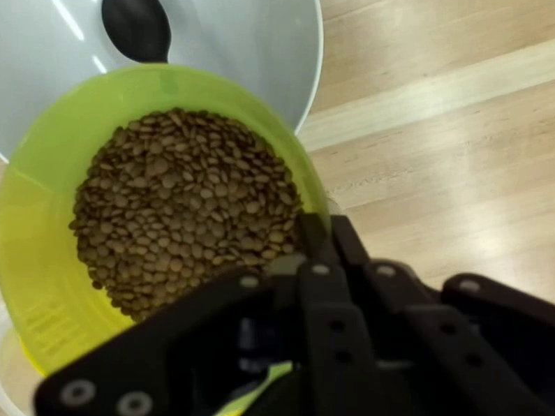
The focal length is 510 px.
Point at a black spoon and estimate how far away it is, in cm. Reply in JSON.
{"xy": [136, 20], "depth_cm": 27.7}
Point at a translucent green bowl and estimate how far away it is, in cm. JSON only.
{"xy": [29, 225], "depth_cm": 19.8}
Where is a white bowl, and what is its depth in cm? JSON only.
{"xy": [11, 37], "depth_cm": 26.2}
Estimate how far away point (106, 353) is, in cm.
9.5
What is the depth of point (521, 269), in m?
0.39
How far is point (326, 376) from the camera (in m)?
0.08
